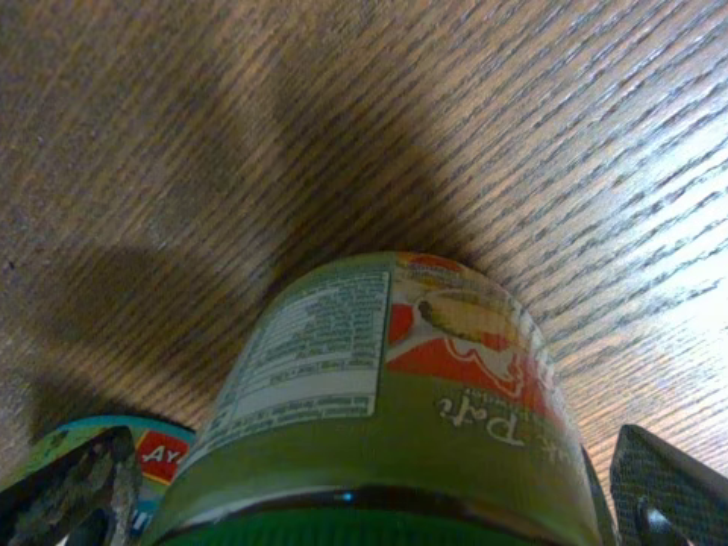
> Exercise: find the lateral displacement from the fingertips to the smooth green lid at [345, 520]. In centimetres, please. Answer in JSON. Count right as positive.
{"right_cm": -0.3}
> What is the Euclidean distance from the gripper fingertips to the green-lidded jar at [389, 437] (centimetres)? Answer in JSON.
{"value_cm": 4.5}
